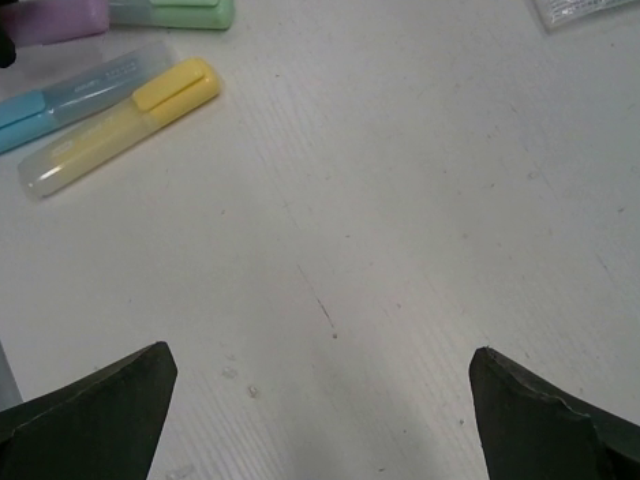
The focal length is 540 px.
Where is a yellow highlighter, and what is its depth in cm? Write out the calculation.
Pixel: (188, 85)
Endpoints: (24, 183), (213, 70)
Size in the image = √((213 - 24)² + (183 - 70)²) = 220 px
Physical size ≈ 11.9 cm
Depth = focal length × physical size / size in the image = 540 × 11.9 / 220 = 29.2 cm
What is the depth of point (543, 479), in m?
0.098
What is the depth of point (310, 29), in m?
0.307
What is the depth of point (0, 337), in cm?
27.7
